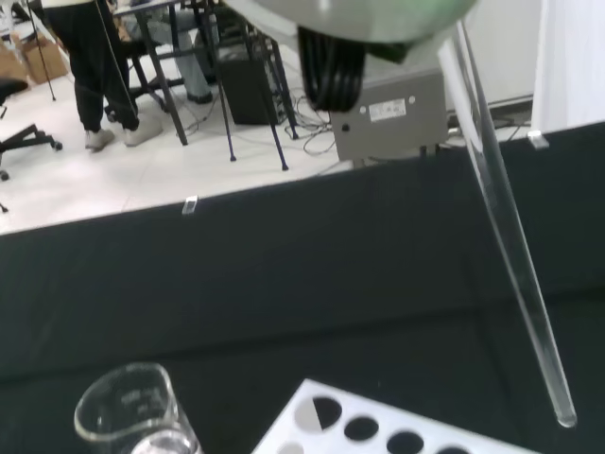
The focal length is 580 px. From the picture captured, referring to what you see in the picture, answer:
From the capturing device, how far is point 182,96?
3.90m

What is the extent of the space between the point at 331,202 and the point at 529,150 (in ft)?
0.91

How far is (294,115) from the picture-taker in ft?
9.82

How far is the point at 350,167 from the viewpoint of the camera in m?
2.54

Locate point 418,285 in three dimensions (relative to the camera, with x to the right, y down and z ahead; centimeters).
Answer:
(11.6, 5.9, 59.3)

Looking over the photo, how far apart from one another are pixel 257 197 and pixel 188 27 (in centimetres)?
251.6

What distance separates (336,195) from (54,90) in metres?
4.77

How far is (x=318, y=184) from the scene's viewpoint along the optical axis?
2.731ft

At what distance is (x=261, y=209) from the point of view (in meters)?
0.80

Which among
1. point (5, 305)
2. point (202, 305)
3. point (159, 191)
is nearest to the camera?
point (202, 305)

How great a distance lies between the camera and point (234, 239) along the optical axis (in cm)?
75.0

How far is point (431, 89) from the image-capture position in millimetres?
2163

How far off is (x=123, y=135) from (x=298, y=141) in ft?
3.63

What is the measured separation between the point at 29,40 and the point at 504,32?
4100mm

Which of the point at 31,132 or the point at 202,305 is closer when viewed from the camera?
the point at 202,305

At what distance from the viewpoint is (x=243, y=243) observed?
736 mm

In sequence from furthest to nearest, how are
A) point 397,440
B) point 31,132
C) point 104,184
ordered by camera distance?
1. point 31,132
2. point 104,184
3. point 397,440

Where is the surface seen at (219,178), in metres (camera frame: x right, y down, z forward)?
(-0.402, -0.234, 2.714)

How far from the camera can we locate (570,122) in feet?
4.34

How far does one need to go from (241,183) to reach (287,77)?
0.89 m

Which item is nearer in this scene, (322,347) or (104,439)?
(104,439)

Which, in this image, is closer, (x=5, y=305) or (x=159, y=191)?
(x=5, y=305)

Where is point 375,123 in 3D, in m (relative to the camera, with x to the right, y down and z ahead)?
(0.275, -0.409, 2.258)
